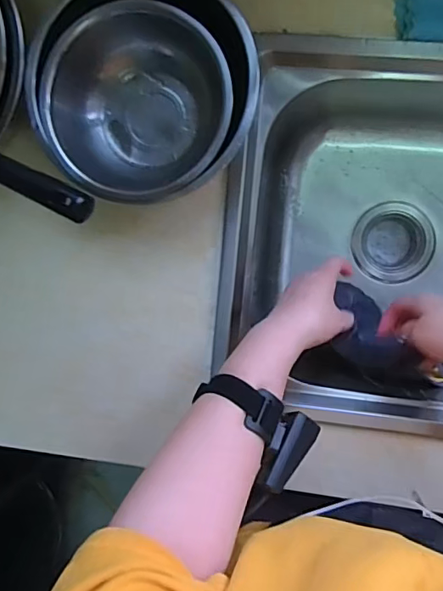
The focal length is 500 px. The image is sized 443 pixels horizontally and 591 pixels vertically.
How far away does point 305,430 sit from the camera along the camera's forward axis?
0.437 meters

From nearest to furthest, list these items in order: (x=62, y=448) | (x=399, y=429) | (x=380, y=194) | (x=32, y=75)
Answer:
(x=32, y=75) < (x=399, y=429) < (x=62, y=448) < (x=380, y=194)

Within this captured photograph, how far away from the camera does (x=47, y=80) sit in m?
0.484

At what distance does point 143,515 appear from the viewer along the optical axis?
34.4 cm

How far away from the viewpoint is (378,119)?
0.650 meters

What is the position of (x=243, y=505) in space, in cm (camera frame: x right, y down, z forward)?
(1.8, 16.0, 38.6)

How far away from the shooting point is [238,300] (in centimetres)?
54.5

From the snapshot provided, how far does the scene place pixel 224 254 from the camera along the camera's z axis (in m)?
0.538

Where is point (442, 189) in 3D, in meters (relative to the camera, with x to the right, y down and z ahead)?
(0.300, -0.143, 0.658)

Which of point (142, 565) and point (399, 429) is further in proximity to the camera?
point (399, 429)

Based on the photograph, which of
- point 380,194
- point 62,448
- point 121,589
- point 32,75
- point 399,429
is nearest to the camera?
point 121,589

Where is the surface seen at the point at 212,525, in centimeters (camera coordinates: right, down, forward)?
(-0.6, 16.0, 35.4)

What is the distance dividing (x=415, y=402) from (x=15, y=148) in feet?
1.699

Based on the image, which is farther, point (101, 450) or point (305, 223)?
point (305, 223)

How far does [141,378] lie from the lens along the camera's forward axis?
0.568 m

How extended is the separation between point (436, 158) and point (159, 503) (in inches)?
21.73

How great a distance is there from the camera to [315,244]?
0.688 metres

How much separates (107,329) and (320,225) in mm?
319

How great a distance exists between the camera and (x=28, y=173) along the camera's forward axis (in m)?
0.397

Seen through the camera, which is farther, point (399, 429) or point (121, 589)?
point (399, 429)

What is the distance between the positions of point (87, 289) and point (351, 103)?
16.25 inches

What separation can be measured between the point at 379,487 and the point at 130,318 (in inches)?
12.76

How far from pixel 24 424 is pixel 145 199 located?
0.342m
